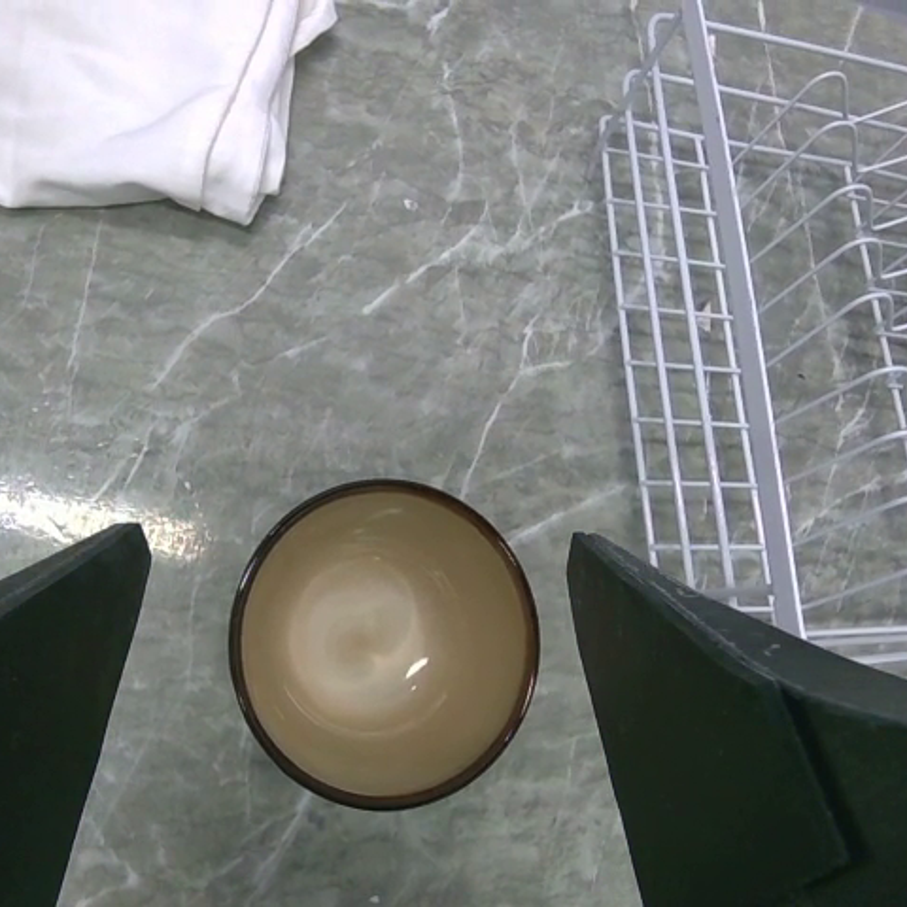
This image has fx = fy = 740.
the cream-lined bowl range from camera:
31.5 cm.
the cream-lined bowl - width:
11.0 cm.
